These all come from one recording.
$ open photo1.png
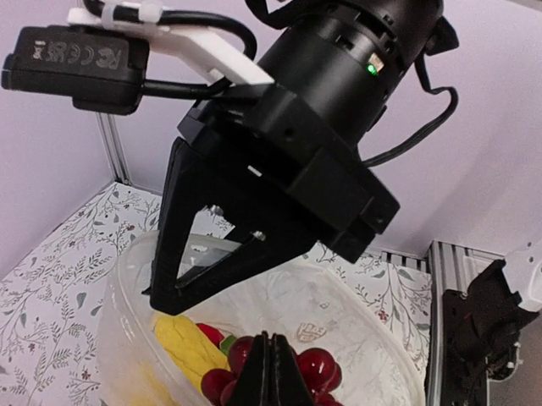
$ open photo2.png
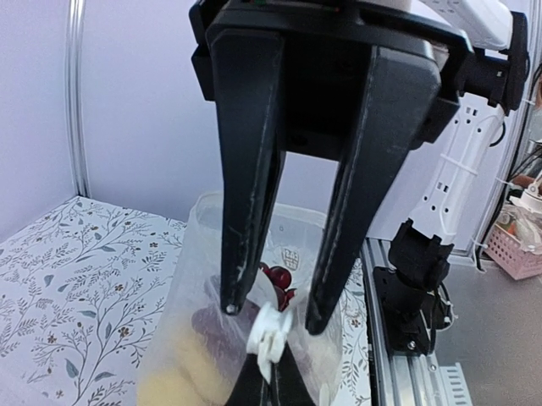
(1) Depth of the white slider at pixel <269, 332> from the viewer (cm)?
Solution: 8.4 centimeters.
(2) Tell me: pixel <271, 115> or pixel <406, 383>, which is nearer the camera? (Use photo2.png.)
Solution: Pixel <271, 115>.
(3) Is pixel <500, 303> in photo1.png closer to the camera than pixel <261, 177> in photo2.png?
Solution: No.
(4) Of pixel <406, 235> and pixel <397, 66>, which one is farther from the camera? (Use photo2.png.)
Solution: Pixel <406, 235>.
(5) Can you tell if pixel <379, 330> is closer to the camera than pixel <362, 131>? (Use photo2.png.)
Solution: No.
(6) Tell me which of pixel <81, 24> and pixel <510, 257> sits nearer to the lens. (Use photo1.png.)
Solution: Pixel <81, 24>.
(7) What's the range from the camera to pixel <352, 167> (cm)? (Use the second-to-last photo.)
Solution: 7.9 centimeters.
